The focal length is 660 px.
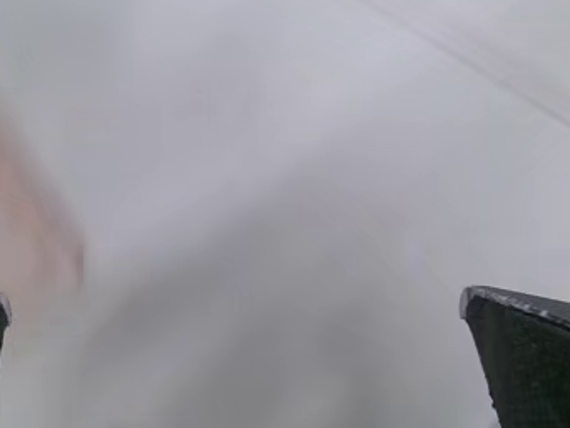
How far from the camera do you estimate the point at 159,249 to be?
8.66 inches

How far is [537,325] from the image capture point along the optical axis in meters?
0.088

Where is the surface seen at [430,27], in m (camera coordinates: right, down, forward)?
(0.059, -0.077, 0.292)

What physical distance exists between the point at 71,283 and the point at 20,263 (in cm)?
2.0

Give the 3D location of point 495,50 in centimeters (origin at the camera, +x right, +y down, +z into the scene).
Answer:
(8.3, -6.5, 28.5)

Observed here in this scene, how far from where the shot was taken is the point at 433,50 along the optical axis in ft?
0.932

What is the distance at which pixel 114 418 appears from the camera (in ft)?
0.591

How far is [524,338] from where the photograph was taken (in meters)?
0.092

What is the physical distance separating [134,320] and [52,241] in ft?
0.145

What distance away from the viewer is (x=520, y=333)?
93 millimetres

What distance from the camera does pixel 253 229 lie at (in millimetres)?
226

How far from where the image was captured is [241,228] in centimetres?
22.6

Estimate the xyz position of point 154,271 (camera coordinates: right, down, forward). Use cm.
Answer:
(-4.3, 1.9, 21.5)

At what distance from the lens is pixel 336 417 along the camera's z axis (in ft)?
0.591
